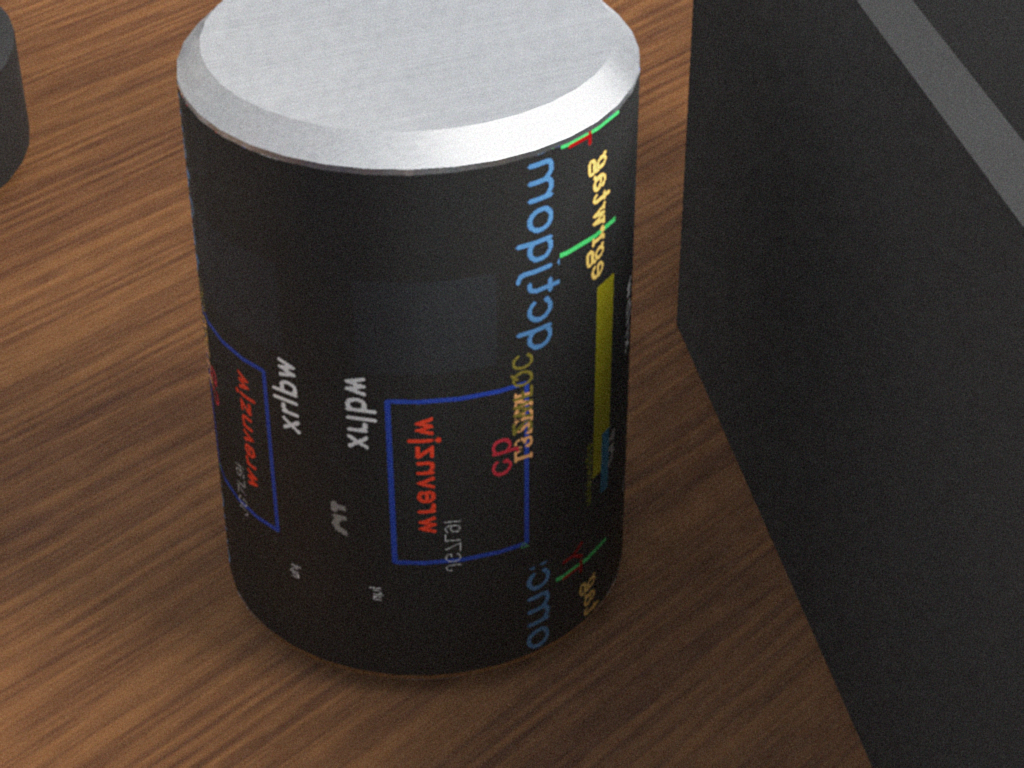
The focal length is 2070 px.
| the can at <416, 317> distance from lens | 316 millimetres. |
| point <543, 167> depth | 309 millimetres. |
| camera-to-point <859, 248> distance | 325 millimetres. |
